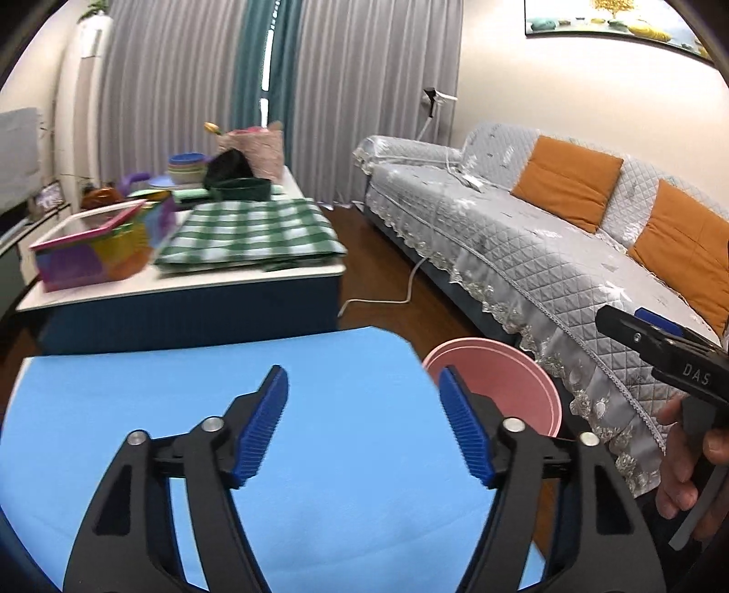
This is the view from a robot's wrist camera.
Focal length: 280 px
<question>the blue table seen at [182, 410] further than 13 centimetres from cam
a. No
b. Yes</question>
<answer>b</answer>
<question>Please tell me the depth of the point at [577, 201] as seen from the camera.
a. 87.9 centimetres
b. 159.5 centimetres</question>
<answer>a</answer>
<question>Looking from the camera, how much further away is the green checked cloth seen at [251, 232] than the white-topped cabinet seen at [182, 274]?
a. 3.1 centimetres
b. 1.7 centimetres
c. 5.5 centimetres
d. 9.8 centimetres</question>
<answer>d</answer>
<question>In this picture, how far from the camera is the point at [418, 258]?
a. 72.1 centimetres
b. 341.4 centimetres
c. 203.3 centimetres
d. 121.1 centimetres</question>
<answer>d</answer>
